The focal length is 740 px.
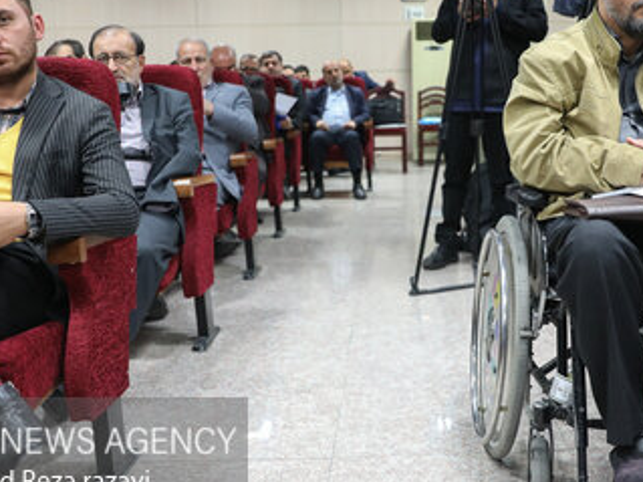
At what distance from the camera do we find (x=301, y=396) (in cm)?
225

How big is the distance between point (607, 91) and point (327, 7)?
8244 mm

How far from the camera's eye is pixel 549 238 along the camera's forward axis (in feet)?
5.18

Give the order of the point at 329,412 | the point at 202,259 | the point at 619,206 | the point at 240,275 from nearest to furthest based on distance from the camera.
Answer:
1. the point at 619,206
2. the point at 329,412
3. the point at 202,259
4. the point at 240,275

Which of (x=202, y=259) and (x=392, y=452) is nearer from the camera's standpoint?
(x=392, y=452)

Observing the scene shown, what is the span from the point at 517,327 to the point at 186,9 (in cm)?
896

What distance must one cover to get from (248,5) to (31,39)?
8.07 m

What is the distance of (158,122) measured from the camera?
2.76 metres

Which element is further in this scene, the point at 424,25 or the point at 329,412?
the point at 424,25

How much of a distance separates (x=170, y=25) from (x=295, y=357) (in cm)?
797

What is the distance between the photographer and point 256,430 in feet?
6.71

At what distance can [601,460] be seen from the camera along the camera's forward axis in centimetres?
174

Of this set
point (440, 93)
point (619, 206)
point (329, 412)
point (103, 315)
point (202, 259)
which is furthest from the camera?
point (440, 93)

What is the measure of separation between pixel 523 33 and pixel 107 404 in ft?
7.95

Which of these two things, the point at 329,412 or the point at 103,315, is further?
the point at 329,412

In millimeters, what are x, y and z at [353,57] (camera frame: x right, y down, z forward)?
(426, -2360, 9456)

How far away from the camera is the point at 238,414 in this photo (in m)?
2.17

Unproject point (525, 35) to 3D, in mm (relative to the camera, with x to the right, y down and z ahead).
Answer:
(924, -936, 3239)

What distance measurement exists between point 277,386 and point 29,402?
93 centimetres

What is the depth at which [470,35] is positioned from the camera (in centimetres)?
327

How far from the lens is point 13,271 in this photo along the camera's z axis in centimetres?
161

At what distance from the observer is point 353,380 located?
235 centimetres

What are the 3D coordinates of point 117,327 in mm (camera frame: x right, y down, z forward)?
(-447, 192, 1747)
